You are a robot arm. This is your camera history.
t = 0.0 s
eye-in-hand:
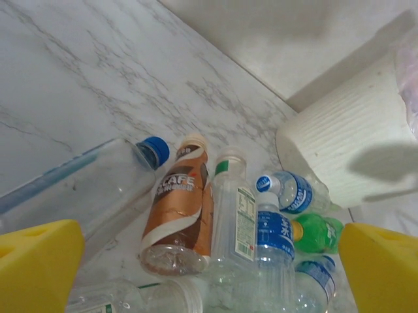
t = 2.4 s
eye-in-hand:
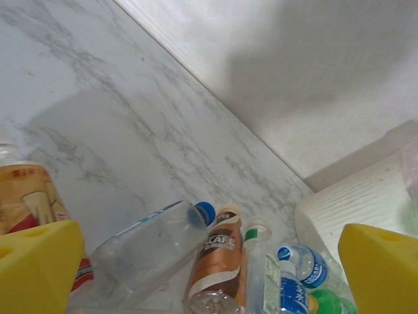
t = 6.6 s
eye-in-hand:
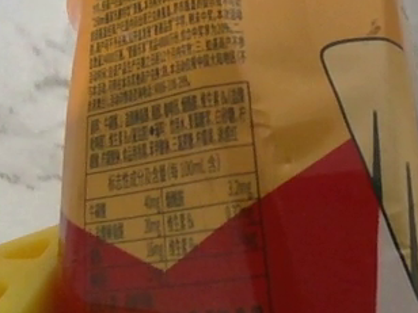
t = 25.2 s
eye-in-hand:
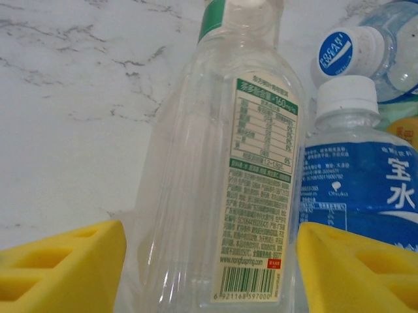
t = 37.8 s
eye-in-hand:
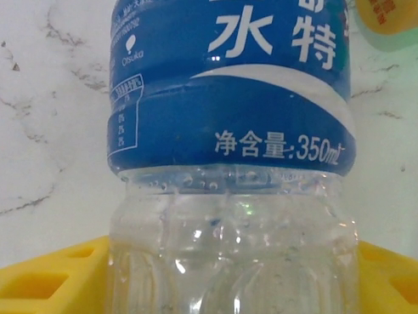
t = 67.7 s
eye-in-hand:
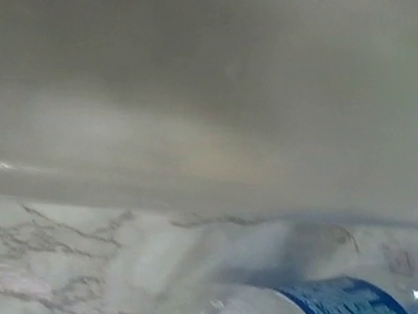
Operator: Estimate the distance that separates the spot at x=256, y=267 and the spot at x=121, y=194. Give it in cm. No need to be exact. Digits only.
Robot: 6
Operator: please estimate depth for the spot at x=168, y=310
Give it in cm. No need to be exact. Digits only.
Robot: 17
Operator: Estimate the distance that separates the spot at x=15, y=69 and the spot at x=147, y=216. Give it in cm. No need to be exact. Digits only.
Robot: 6
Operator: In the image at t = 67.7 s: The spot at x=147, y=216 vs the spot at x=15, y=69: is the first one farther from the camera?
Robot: Yes
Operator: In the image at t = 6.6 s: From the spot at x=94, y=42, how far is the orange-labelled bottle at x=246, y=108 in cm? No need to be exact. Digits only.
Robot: 3
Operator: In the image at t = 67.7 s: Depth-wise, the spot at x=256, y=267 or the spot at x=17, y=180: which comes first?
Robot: spot at x=17, y=180
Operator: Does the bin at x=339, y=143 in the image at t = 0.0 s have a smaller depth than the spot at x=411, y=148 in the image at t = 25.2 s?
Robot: No
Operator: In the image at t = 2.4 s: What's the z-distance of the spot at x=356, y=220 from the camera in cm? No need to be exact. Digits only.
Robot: 49
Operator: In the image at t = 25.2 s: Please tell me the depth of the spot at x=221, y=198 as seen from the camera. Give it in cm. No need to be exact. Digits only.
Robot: 8
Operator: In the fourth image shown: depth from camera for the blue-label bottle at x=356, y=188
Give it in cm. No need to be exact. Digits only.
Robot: 10
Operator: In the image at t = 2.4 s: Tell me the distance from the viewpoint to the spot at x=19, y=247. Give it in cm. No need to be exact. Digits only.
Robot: 7
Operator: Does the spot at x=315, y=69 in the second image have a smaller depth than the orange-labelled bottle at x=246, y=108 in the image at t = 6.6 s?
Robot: No
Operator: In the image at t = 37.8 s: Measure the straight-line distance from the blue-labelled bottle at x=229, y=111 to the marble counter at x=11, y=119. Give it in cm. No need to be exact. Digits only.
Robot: 9
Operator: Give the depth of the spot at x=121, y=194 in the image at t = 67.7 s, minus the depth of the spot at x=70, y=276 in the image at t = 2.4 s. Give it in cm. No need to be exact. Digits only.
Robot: 5
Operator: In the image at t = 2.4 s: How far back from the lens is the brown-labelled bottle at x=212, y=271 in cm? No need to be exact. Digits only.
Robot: 26
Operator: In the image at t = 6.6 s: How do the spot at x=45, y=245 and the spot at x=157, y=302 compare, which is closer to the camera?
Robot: spot at x=157, y=302
